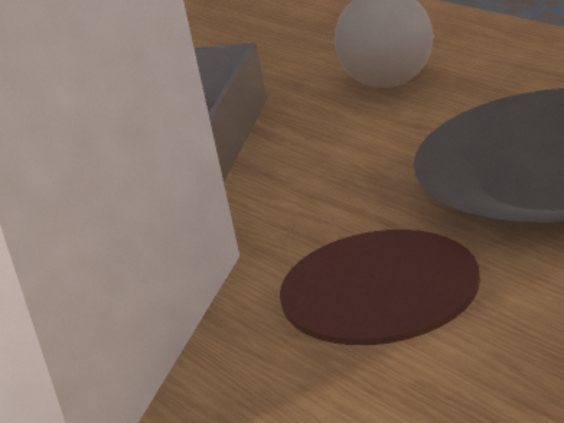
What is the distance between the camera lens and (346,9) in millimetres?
839

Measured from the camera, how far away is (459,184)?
70.1 centimetres

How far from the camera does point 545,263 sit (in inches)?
24.93

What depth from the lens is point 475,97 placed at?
823 millimetres

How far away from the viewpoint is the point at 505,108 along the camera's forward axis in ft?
2.51
